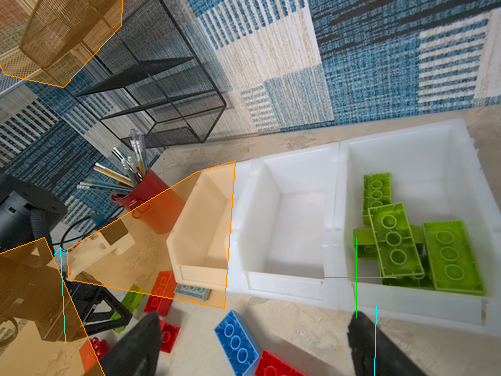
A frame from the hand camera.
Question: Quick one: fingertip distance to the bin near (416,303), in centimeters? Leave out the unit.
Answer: 17.0

